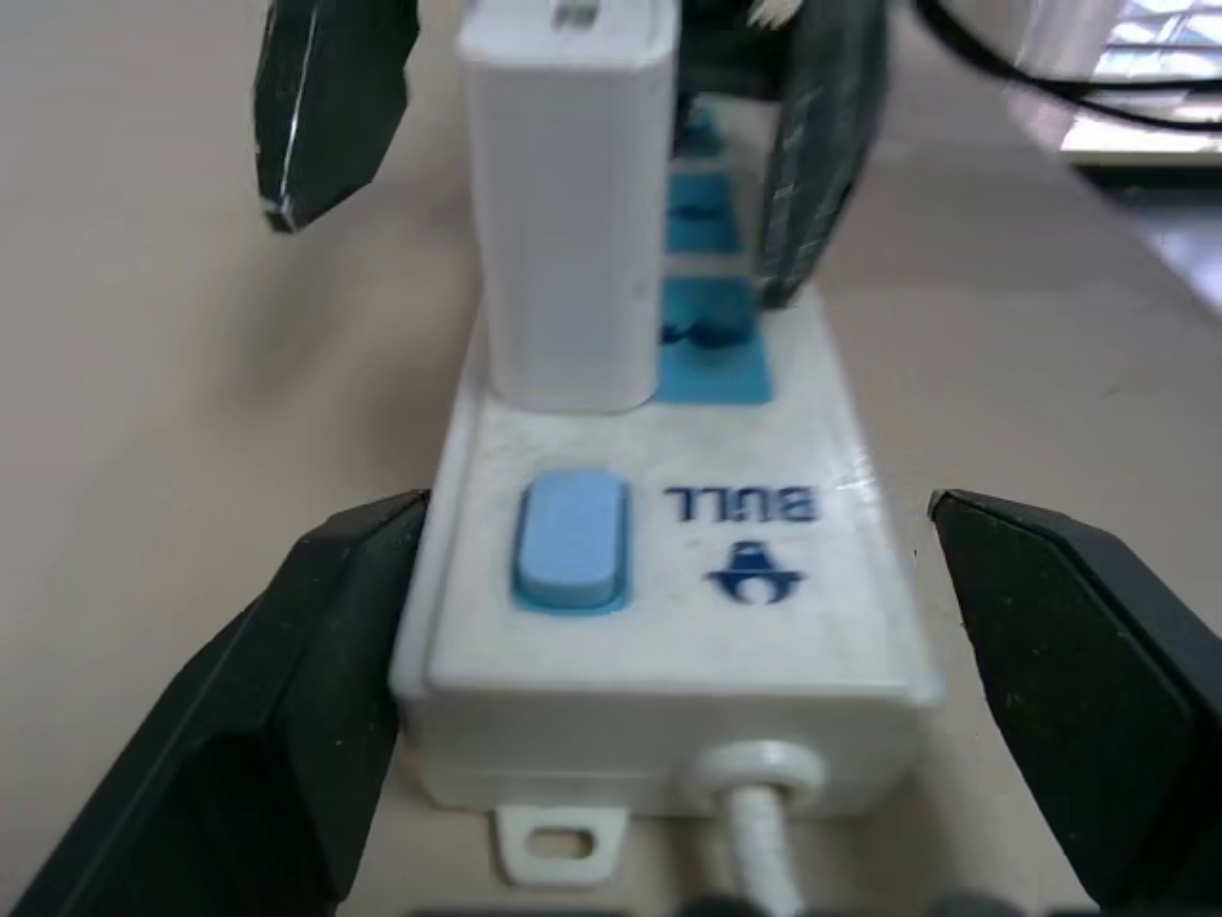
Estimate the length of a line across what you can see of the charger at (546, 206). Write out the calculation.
Physical size ≈ 2.2 cm
Endpoints: (474, 206), (665, 206)
Apparent size = 665 - 474 = 191 px
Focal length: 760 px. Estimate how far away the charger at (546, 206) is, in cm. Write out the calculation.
Depth = focal length · physical size / apparent size = 760 · 2.2 / 191 = 8.8 cm
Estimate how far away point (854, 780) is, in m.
0.091
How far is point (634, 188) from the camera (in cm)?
8.3
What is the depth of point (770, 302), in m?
0.105
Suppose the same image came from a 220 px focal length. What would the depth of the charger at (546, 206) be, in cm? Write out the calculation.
Depth = focal length · physical size / apparent size = 220 · 2.2 / 191 = 2.5 cm
